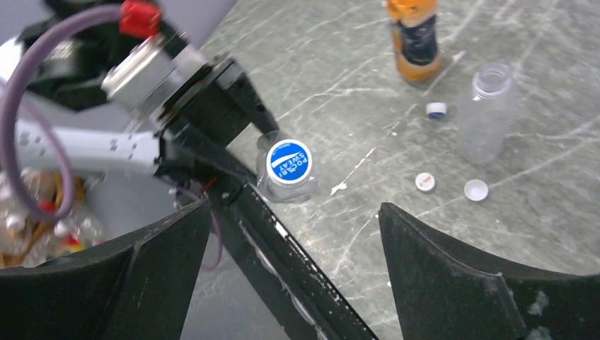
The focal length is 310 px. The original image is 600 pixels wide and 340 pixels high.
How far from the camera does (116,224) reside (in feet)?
2.450

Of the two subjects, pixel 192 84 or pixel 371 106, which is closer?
pixel 192 84

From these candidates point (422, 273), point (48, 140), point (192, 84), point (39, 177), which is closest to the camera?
point (422, 273)

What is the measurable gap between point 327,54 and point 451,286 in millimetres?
590

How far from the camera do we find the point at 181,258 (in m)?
0.115

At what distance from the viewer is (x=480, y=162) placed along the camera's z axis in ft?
1.479

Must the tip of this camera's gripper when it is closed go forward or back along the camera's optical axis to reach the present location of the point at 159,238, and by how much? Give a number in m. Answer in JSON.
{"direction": "back", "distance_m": 0.051}

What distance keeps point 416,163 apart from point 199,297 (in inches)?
19.29

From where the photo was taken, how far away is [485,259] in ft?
0.255

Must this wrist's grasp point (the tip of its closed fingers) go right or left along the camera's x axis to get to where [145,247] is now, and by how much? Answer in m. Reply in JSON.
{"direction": "left", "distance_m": 0.041}

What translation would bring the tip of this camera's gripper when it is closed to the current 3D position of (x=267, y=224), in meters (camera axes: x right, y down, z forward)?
(-0.066, 0.088, 0.436)

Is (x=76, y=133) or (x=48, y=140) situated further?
(x=76, y=133)

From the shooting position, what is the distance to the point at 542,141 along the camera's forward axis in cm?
43.7

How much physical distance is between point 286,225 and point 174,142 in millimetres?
365

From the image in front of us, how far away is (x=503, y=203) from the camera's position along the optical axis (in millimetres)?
441

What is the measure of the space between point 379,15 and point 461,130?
0.309 m

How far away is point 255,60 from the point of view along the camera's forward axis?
26.71 inches

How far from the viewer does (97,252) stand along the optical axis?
84 millimetres

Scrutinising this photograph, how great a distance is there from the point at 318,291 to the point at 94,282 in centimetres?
49.3

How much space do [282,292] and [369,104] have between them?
36.9 cm

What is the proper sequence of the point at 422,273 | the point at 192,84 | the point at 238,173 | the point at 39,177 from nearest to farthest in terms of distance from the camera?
the point at 422,273 < the point at 192,84 < the point at 238,173 < the point at 39,177

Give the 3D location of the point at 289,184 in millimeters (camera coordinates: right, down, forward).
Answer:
(-10, 10, 195)

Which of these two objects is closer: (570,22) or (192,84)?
(192,84)

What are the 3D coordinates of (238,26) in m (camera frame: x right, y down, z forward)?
(-0.157, -0.333, 0.719)

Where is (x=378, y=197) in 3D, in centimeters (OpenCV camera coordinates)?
(12.2, 4.8, 51.4)

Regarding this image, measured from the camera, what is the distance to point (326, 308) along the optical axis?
0.510 m

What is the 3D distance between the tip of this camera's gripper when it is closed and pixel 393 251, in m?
0.051
